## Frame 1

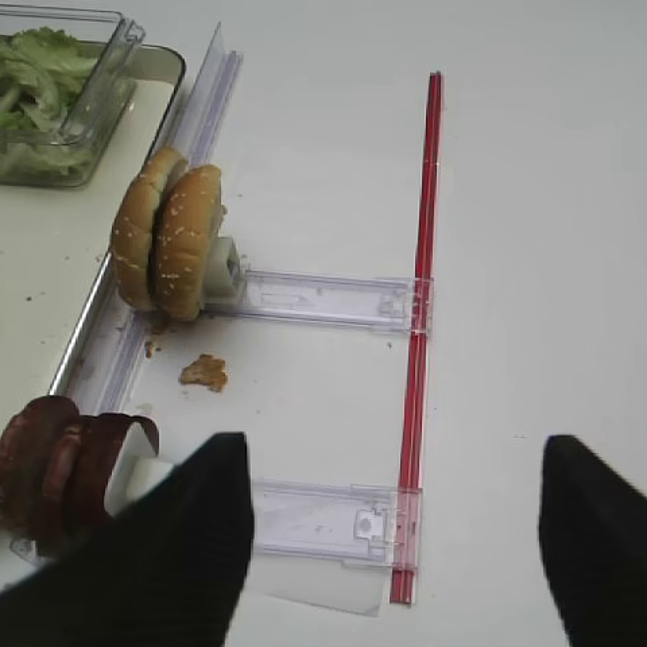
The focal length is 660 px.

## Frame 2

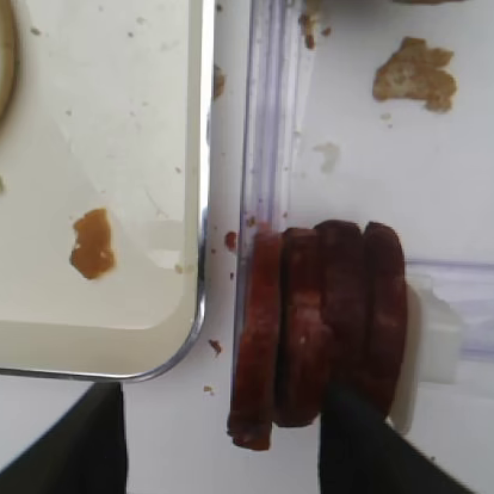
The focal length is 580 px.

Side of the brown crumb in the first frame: left.
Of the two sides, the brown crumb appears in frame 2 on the right.
